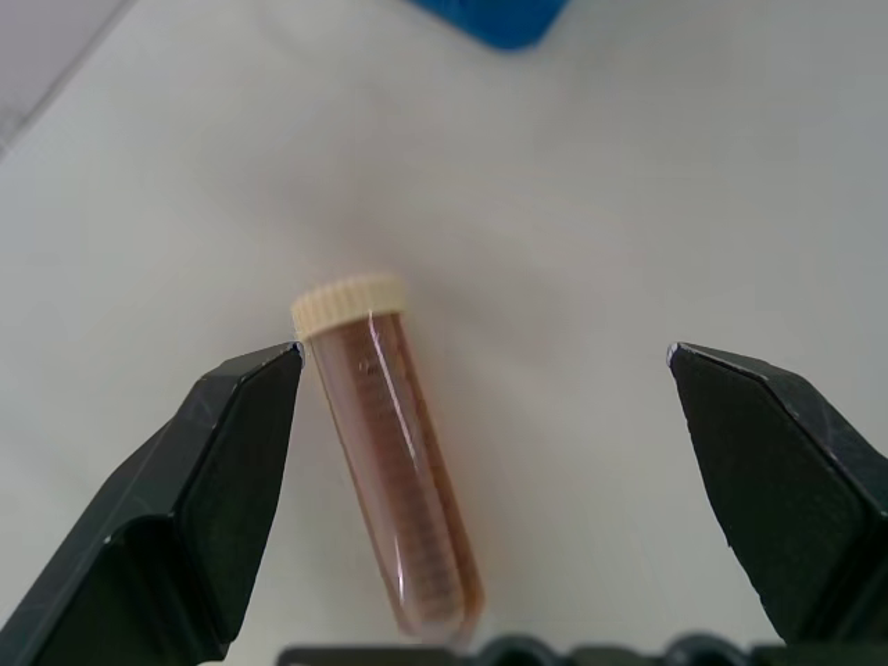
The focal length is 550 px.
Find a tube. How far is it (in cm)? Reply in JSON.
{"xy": [396, 459], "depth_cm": 16.7}
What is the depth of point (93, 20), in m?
0.228
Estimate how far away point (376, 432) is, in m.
0.168
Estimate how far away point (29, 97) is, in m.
0.226
